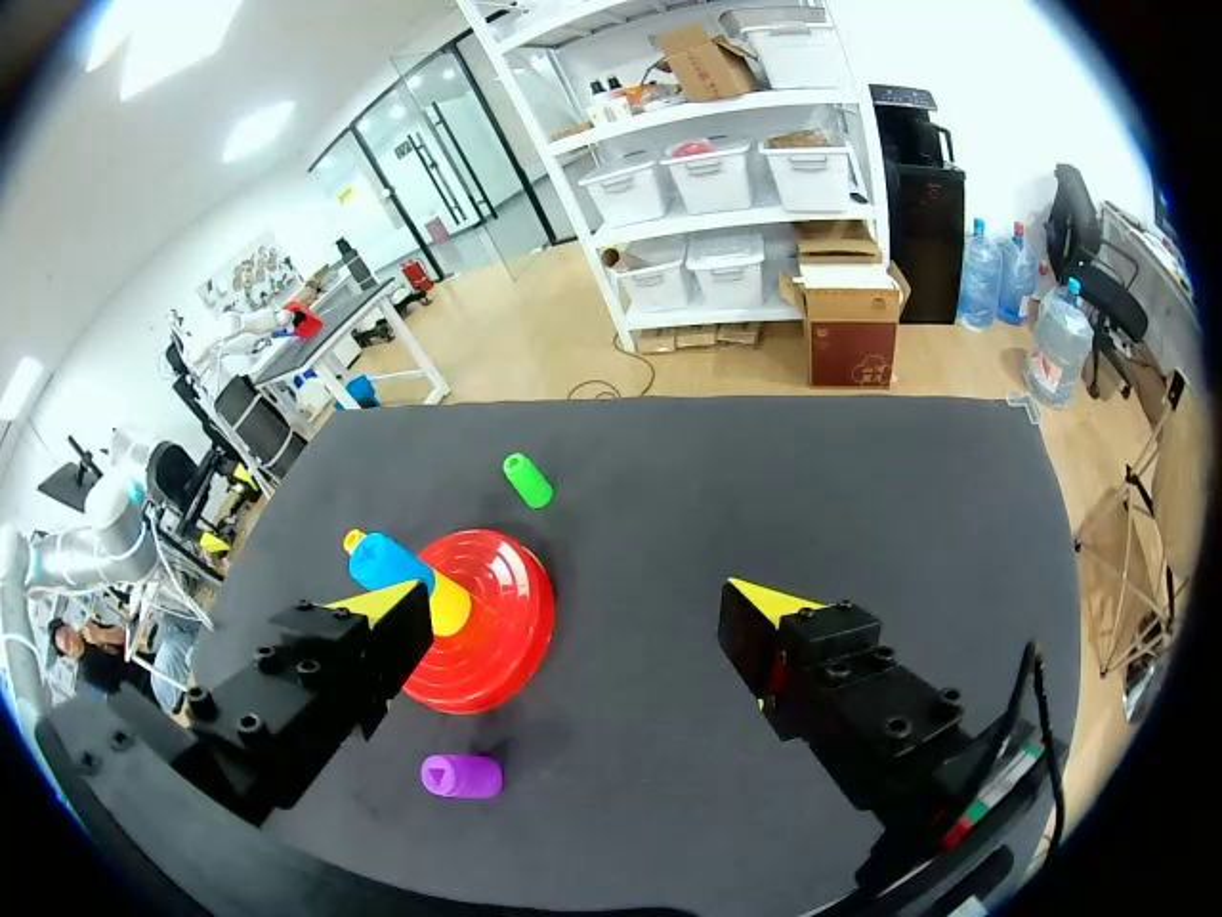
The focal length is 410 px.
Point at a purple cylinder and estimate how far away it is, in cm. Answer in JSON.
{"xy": [463, 772], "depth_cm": 19.0}
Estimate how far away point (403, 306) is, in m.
4.13
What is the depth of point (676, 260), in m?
1.50
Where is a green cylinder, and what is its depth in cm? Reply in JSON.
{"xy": [526, 478], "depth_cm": 36.4}
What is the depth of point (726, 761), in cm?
18.2
